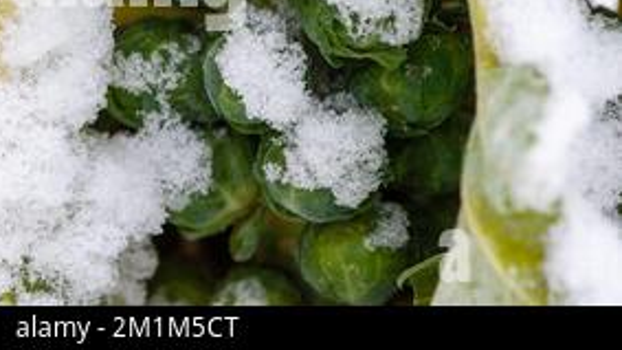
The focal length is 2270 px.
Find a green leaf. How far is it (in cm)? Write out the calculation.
Pixel: (493, 203)
Edge pixels: (491, 302), (508, 69)
Span in pixels = √((508 − 491)² + (302 − 69)²) = 234 px
Real span ≈ 6.2 cm
Depth = focal length × real span ÷ span in pixels = 2270 × 6.2 ÷ 234 = 60.1 cm
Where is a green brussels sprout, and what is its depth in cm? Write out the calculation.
Pixel: (420, 84)
Edge pixels: (376, 108), (471, 56)
Span in pixels = √((471 − 376)² + (108 − 56)²) = 108 px
Real span ≈ 3.2 cm
Depth = focal length × real span ÷ span in pixels = 2270 × 3.2 ÷ 108 = 67.3 cm
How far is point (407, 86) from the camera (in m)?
0.667
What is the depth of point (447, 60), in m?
0.670
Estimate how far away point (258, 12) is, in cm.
68.9
